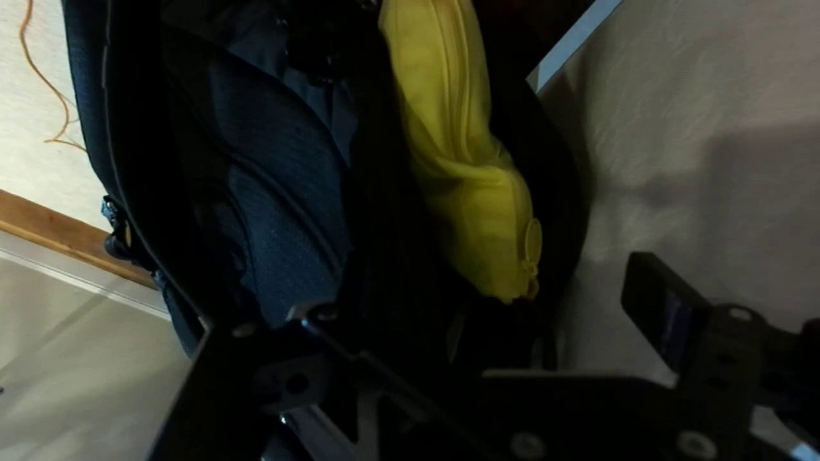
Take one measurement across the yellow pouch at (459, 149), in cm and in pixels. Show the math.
True size ≈ 5.1 cm
Edges: (410, 164), (496, 138)
Size in the image = √((496 − 410)² + (164 − 138)²) = 90 px
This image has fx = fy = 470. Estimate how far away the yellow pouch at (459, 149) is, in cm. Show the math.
Depth = focal length × true size ÷ size in the image = 470 × 5.1 ÷ 90 = 26.6 cm
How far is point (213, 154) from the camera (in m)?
0.384
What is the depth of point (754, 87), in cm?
20.8
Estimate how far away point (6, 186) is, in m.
2.371
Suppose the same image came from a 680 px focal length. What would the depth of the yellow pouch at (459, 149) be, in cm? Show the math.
Depth = focal length × true size ÷ size in the image = 680 × 5.1 ÷ 90 = 38.5 cm
